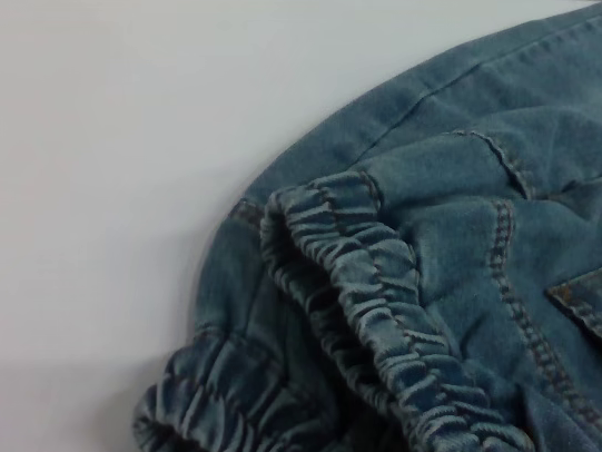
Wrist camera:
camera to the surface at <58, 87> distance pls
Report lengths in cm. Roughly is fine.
Estimated at 29cm.
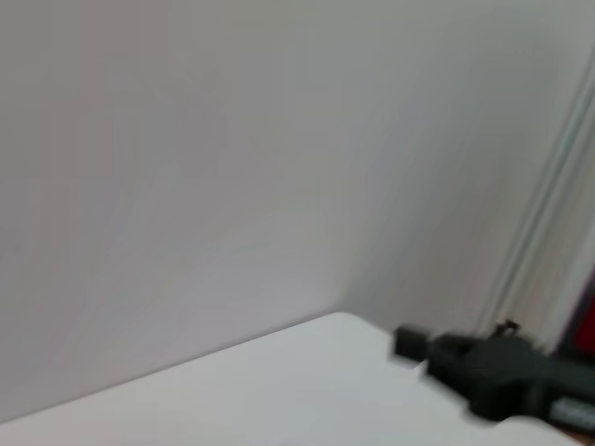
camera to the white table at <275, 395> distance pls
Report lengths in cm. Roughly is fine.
Estimated at 55cm.
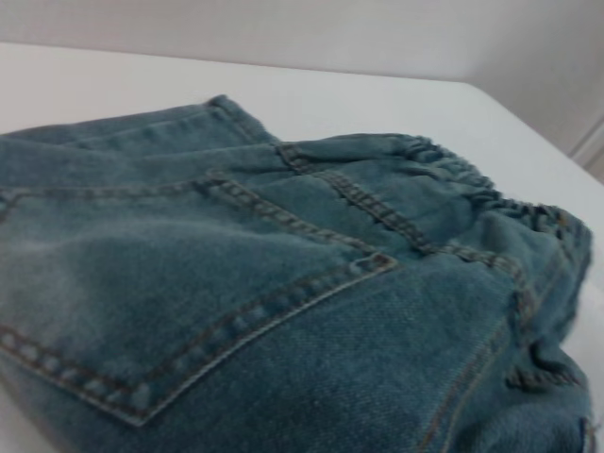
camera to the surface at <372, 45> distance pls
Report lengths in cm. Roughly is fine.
Estimated at 53cm.
